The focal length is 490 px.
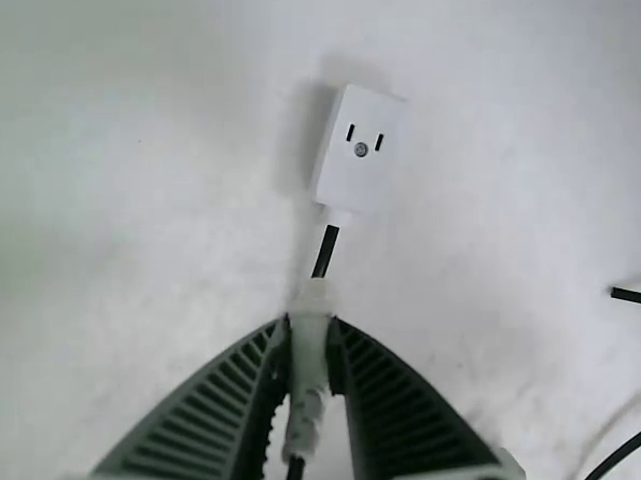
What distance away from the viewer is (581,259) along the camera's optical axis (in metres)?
0.213

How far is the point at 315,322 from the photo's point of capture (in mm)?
130

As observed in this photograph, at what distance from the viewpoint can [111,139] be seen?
0.178 metres

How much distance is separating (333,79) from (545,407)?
0.176 metres

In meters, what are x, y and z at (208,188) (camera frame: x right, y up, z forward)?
(-0.043, 0.020, 0.186)

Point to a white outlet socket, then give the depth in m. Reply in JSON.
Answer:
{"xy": [359, 147], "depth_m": 0.176}

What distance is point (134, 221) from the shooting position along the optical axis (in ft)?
0.608

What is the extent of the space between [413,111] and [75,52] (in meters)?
0.123

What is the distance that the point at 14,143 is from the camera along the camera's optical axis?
6.85 inches

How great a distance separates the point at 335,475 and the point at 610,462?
13.0cm

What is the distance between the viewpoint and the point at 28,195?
0.179 metres

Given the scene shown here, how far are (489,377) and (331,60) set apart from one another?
6.00 inches

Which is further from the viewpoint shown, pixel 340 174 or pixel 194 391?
pixel 340 174

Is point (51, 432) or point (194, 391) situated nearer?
point (194, 391)

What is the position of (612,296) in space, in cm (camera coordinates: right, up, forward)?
(13.0, -2.5, 21.9)

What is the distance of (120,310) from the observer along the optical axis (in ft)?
0.632

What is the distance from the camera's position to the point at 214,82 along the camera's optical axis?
17.8 cm

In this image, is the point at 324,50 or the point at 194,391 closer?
the point at 194,391
